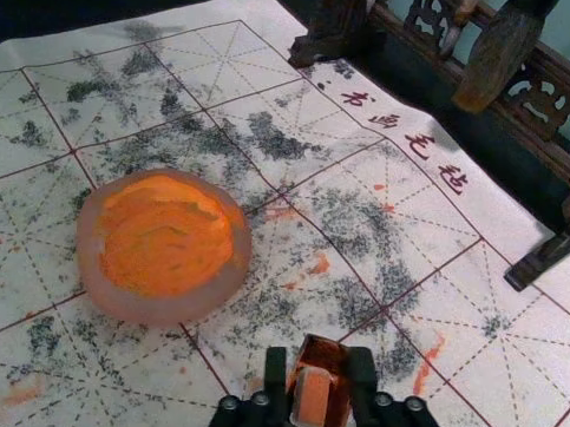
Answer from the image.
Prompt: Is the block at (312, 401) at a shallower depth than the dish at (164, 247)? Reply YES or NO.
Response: YES.

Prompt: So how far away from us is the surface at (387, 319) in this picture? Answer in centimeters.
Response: 26.0 cm.

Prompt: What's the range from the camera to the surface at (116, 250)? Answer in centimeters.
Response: 25.0 cm.

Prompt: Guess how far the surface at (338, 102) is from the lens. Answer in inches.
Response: 15.0 in.

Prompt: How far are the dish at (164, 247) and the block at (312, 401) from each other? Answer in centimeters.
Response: 13.9 cm.

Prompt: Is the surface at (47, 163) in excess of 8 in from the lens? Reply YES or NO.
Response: YES.

